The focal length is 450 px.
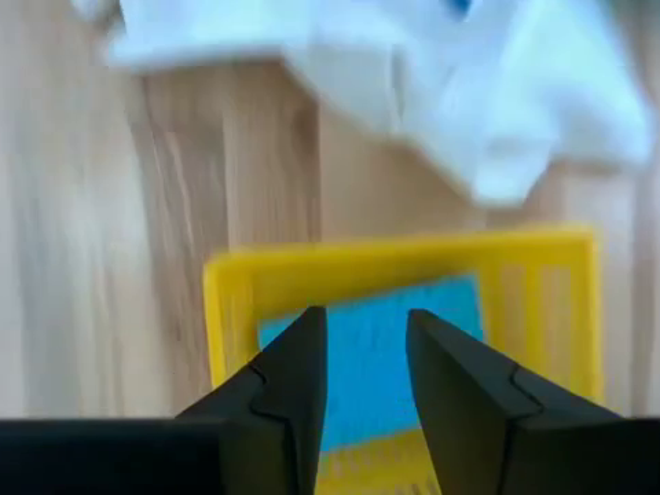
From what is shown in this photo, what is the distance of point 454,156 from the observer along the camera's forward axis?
16.7cm

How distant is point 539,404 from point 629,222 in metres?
0.24

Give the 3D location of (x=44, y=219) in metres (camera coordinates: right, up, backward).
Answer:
(-0.122, 0.012, -0.189)

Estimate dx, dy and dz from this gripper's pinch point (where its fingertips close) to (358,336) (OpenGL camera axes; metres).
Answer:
(0.000, -0.013, -0.055)

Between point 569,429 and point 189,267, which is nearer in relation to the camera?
point 569,429

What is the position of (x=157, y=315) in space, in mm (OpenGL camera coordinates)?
(-78, -31, -200)

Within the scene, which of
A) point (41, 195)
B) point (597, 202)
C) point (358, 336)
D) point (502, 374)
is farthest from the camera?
point (597, 202)

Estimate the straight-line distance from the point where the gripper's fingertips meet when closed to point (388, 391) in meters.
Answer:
0.07

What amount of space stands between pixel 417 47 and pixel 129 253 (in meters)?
0.15

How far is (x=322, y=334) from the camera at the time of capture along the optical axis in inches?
3.58

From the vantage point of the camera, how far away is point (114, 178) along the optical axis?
19.4 centimetres

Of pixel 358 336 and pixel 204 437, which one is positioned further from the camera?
pixel 358 336

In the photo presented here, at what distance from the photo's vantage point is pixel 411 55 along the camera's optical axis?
0.18 metres

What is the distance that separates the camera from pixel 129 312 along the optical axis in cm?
19.7

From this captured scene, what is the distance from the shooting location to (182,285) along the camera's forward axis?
0.20 m

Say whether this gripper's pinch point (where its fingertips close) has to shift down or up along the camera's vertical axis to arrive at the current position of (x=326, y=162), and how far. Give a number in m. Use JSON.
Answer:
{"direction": "up", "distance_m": 0.060}

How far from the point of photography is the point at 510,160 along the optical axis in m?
0.20

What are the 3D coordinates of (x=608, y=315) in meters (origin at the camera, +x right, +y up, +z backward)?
(0.158, -0.039, -0.250)

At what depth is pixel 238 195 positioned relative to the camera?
8.08 inches

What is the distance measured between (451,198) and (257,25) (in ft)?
0.41

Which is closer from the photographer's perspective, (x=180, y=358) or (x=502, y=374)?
(x=502, y=374)

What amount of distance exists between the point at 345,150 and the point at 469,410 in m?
0.16

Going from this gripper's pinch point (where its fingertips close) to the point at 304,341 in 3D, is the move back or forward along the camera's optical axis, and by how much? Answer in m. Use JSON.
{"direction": "back", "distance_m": 0.025}

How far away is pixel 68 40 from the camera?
0.19 m

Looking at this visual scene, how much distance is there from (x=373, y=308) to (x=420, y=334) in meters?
0.07

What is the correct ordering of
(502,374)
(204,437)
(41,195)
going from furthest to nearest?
(41,195)
(502,374)
(204,437)

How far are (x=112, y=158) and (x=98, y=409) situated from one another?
0.364ft
